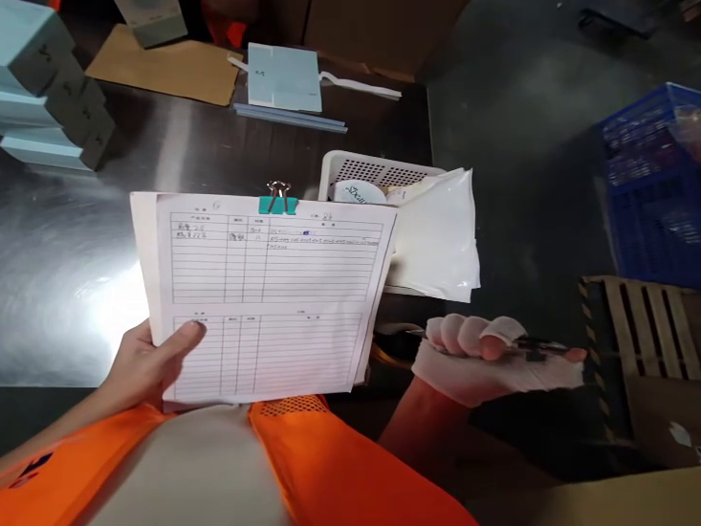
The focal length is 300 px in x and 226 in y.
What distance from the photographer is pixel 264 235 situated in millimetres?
268

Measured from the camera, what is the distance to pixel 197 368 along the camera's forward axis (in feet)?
1.002

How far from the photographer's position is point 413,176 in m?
0.725

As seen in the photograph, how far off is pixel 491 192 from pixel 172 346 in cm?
215.1

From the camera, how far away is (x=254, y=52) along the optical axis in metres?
0.786

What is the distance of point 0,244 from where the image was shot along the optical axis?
511mm

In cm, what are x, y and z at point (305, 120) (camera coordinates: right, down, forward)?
(-12.0, -49.4, 76.4)

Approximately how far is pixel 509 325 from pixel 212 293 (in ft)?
0.864

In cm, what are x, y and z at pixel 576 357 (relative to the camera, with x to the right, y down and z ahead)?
(15.8, 8.8, 24.5)

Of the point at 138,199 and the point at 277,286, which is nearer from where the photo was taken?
the point at 138,199

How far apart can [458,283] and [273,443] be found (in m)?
0.476

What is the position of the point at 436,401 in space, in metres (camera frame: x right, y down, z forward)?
(0.076, 0.168, 0.300)

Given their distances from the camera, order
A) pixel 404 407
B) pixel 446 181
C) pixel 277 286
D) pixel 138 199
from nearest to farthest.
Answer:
pixel 138 199 → pixel 277 286 → pixel 404 407 → pixel 446 181

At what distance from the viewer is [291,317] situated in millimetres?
318

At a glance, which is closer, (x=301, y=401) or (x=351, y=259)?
(x=351, y=259)

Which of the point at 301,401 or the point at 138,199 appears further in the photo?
the point at 301,401

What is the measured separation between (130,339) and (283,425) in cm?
17.8

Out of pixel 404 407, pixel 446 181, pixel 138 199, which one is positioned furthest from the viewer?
pixel 446 181

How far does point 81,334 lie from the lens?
0.530 meters

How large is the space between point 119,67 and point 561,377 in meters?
1.102

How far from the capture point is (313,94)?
822 millimetres

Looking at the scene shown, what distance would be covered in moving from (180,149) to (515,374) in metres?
3.028

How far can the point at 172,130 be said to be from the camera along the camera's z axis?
2.186m
